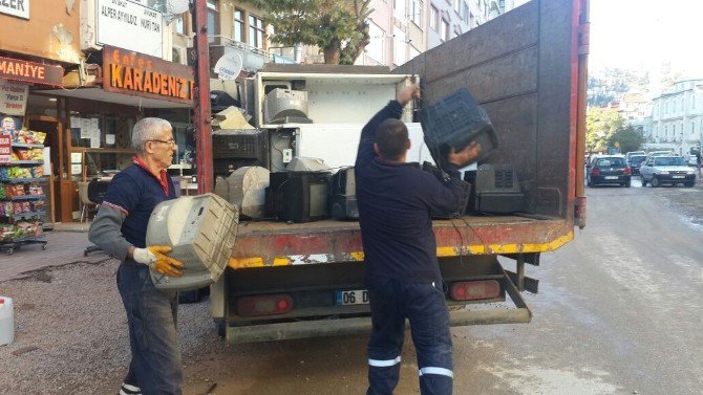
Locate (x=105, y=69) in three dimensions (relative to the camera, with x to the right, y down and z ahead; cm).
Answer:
(-494, -257, 1145)

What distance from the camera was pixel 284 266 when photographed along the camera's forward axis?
3.76 m

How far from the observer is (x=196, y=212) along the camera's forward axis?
295 centimetres

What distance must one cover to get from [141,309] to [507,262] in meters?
4.08

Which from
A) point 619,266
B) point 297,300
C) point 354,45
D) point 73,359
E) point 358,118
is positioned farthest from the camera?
point 354,45

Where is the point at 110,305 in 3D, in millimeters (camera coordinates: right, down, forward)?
(-2667, 1197, 6312)

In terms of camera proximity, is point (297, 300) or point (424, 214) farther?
point (297, 300)

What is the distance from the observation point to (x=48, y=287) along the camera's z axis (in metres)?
7.07

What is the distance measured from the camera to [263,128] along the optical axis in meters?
6.15

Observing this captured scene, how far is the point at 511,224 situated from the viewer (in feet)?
12.3

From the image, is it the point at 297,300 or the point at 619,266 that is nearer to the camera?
the point at 297,300

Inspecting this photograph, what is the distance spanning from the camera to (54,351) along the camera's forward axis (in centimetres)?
483

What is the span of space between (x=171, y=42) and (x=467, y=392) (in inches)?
507

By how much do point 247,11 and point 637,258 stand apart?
1529 centimetres

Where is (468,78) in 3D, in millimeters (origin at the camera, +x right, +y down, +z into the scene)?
(1075, -1099, 5238)

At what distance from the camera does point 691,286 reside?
7.00 meters

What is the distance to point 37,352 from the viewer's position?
4.80 m

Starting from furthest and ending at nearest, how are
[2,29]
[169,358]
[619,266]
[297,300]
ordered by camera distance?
[2,29] > [619,266] > [297,300] > [169,358]

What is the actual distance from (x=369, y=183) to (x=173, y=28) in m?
14.6

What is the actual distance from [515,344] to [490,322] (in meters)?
1.19

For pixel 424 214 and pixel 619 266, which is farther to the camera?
pixel 619 266

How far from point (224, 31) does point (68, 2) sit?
7109mm

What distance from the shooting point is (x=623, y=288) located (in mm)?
6949
